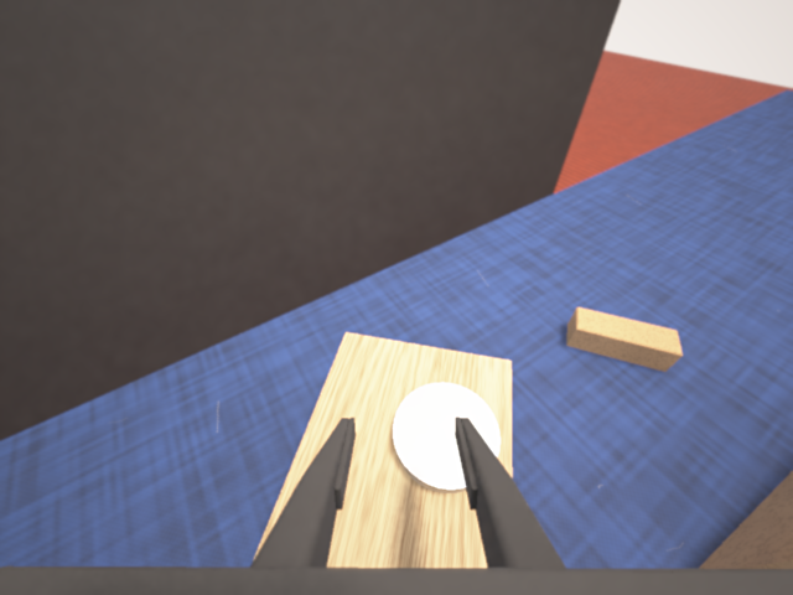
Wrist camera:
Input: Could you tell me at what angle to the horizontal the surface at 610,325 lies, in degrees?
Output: 0
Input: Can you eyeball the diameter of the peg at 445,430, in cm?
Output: 4.4
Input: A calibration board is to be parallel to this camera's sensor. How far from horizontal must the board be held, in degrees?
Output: 43
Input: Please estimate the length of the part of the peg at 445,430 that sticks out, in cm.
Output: 0.6
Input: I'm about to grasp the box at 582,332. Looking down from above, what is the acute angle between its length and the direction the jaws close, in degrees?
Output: 20
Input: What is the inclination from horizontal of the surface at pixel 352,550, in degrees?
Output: 0
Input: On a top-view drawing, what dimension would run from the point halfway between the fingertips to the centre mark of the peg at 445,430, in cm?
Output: 2.3
